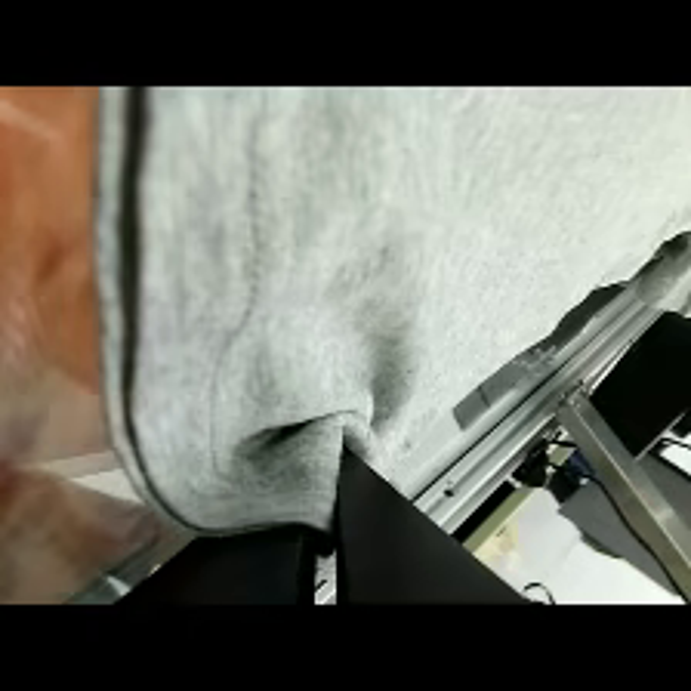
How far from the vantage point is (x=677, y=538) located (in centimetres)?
48.8

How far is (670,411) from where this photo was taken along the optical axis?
65.6 cm

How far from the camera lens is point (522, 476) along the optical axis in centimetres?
77.0

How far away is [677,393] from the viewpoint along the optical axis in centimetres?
65.0

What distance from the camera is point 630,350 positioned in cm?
66.2

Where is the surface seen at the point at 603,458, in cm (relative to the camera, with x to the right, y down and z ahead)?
(20.0, 7.1, 52.6)

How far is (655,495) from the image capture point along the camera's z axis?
51.1 centimetres

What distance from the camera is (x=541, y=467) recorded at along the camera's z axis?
0.767 metres

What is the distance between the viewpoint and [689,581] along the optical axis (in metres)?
0.479

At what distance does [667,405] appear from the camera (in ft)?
2.155
